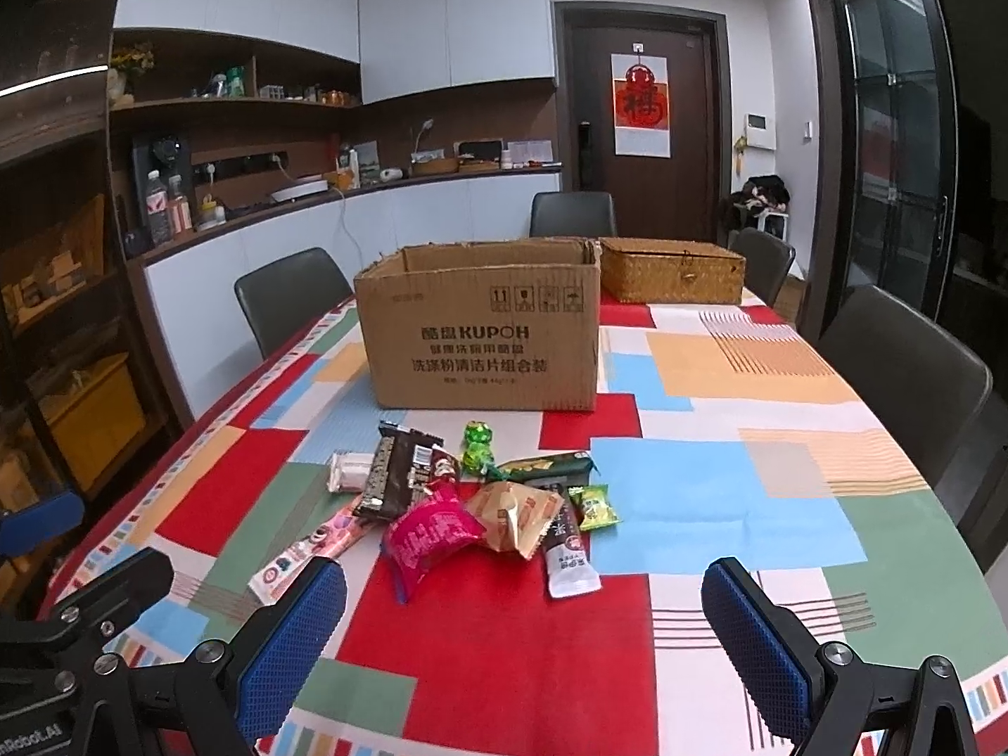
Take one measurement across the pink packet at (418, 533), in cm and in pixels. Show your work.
Real span ≈ 3.9 cm
Opposite edges: (403, 514), (441, 560)
Apparent span = √((441 - 403)² + (560 - 514)²) = 60 px
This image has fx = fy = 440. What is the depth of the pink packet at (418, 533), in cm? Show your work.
Distance from the camera = focal length · real span / apparent span = 440 · 3.9 / 60 = 28.6 cm
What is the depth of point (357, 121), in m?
1.945
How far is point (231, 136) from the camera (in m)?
1.193
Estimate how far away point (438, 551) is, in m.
0.261
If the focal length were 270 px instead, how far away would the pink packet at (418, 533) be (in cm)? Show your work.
Distance from the camera = focal length · real span / apparent span = 270 · 3.9 / 60 = 17.6 cm
